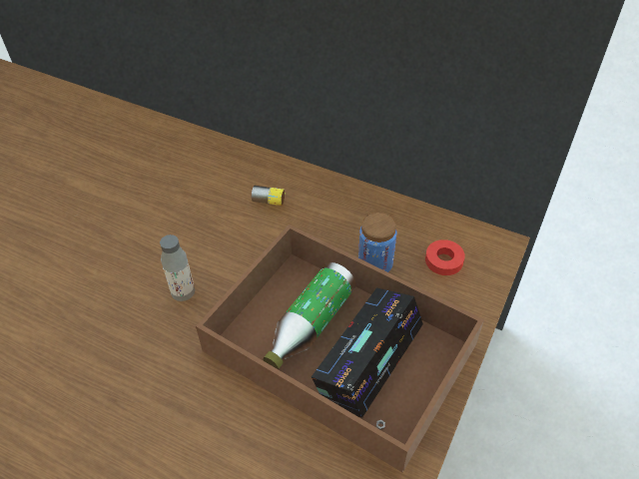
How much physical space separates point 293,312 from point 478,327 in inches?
11.69

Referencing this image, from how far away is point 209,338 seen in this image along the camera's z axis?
104.5 centimetres

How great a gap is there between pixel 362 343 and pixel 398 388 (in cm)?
10.4

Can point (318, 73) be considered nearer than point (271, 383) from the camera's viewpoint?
No

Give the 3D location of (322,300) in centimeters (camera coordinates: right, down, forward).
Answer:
(0.6, 10.1, 108.3)

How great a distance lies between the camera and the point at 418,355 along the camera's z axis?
1.087 m

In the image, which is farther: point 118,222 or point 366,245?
point 118,222

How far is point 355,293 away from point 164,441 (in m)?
0.406

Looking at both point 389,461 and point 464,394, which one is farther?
point 464,394

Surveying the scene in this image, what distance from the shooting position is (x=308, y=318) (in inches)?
41.70

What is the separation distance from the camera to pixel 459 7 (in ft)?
4.223

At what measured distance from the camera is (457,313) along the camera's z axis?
1.063 metres

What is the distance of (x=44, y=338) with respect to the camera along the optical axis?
111.7 centimetres

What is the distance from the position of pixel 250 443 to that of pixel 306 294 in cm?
25.2

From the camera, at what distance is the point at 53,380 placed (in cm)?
106.5

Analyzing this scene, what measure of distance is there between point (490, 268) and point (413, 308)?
22.6 centimetres

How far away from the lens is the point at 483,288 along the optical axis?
117.9 cm

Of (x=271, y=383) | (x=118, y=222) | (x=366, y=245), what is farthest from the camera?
(x=118, y=222)

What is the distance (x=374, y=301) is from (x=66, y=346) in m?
0.525

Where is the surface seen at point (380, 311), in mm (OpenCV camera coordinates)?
(99, 116, 1054)

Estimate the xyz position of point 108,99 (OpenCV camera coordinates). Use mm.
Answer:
(-499, -332, 1549)

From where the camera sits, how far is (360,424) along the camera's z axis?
0.932 m

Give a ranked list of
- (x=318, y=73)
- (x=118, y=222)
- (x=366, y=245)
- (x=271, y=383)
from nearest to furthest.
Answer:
(x=271, y=383)
(x=366, y=245)
(x=118, y=222)
(x=318, y=73)
